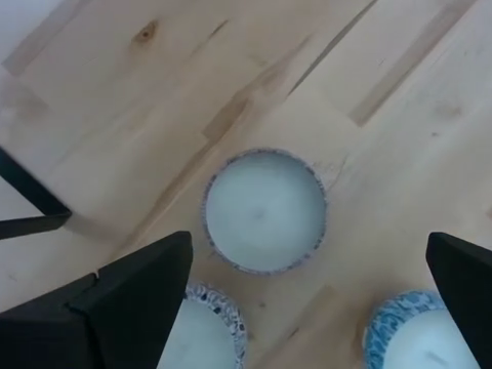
### how far r the fingers from the candle near [265, 203]
Roughly 0.055 m.

### Looking at the image, how far left or right of the fingertips is the blue-patterned tealight near [207, 341]?
I'd say 0.045 m to the left.

### What is the fingertip distance to the white tealight near [427, 346]?
roughly 0.099 m

### in gripper-cam coordinates, is the blue-patterned tealight near [207, 341] an up move or a down move?
Go down to aim at the blue-patterned tealight near [207, 341].

### how much further forward from the jaw tips to the blue-patterned tealight near [207, 341]
Around 0.023 m to go.

